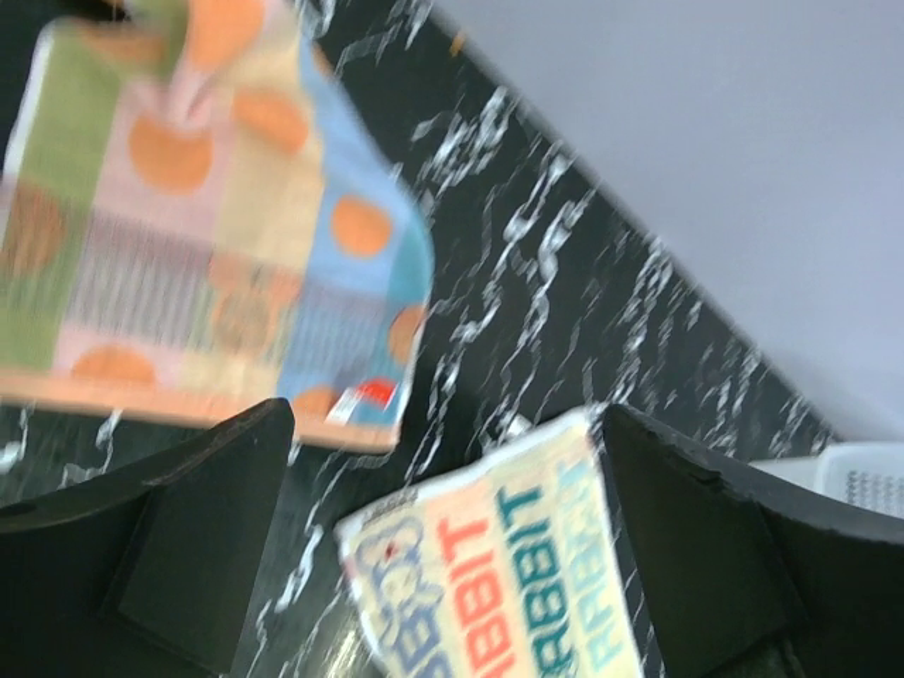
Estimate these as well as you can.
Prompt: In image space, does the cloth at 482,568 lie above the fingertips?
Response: no

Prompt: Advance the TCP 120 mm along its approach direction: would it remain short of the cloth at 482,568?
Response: no

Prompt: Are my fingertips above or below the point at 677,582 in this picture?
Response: above

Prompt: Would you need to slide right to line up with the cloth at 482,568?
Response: yes

